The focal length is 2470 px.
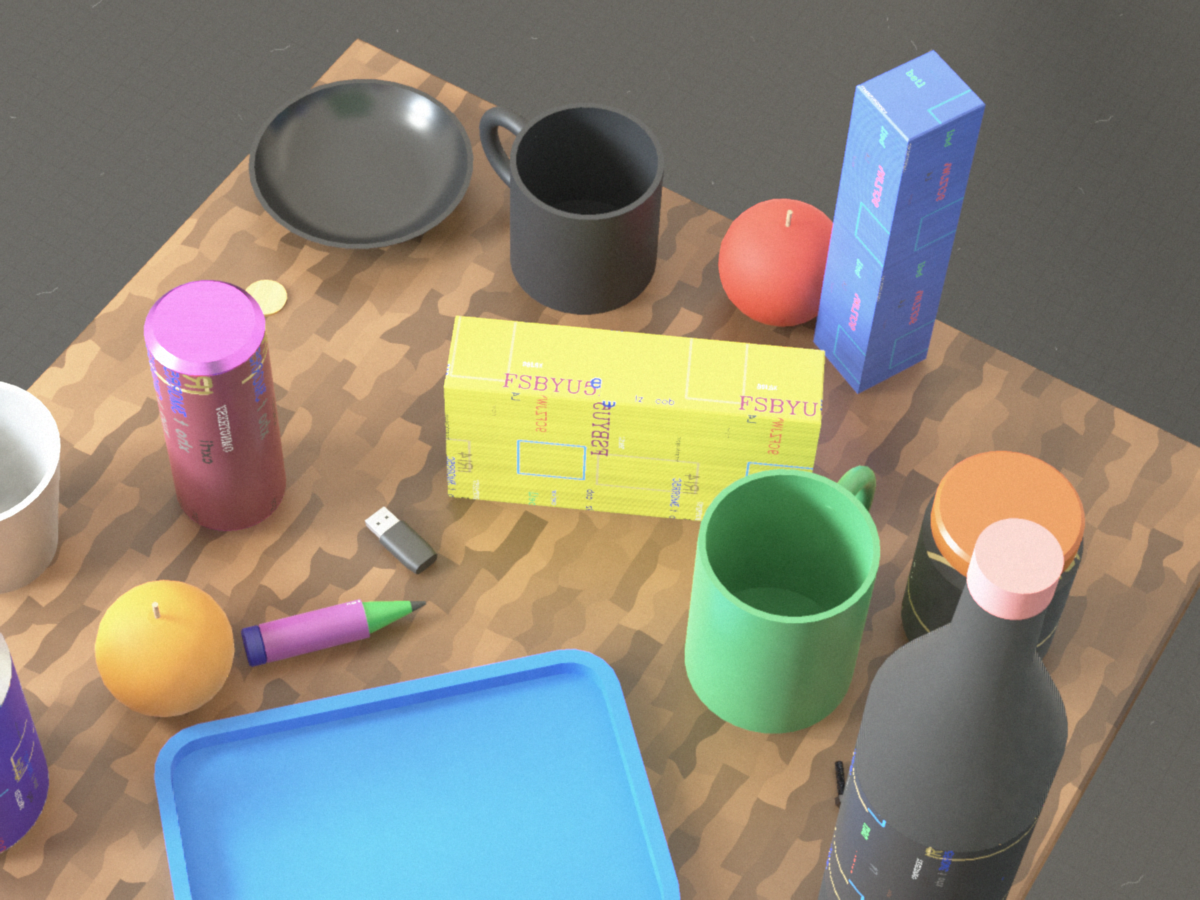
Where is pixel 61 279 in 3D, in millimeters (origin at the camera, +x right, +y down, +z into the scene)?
(-458, -145, 2102)

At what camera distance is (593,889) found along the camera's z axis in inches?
42.65

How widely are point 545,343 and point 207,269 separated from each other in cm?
22.7

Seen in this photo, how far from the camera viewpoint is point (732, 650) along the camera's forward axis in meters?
1.085

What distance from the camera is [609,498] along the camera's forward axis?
118.8 cm

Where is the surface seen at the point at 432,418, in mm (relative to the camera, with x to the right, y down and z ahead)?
(-83, -16, 1227)

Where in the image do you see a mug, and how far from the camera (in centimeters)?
(786,572), 116.0 centimeters

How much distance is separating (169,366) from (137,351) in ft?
0.565

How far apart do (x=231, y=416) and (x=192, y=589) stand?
0.262 ft

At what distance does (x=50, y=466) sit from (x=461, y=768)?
0.754 feet

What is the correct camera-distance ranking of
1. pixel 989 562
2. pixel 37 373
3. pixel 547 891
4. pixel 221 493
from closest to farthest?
pixel 989 562 < pixel 547 891 < pixel 221 493 < pixel 37 373

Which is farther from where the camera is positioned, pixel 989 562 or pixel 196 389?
pixel 196 389

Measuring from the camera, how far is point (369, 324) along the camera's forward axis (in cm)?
125.9

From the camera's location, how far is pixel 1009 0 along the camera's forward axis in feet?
7.626

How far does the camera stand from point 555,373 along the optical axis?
3.713 ft

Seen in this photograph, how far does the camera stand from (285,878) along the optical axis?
3.549 feet

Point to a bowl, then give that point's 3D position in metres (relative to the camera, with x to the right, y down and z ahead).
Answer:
[360, 163], at (-0.127, -0.152, 1.315)

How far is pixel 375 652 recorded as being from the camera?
45.31 inches

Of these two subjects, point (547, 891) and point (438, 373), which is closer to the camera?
point (547, 891)
